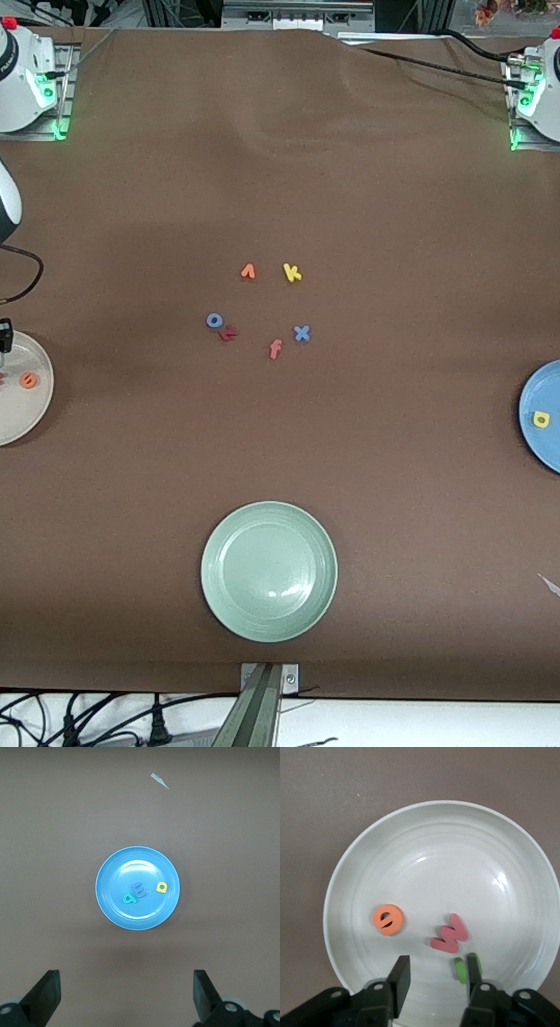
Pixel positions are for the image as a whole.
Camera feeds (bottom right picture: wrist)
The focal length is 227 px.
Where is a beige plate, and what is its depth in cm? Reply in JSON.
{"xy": [442, 839], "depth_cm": 19.8}
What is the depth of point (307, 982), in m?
0.20
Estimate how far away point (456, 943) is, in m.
0.21
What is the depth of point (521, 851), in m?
0.20
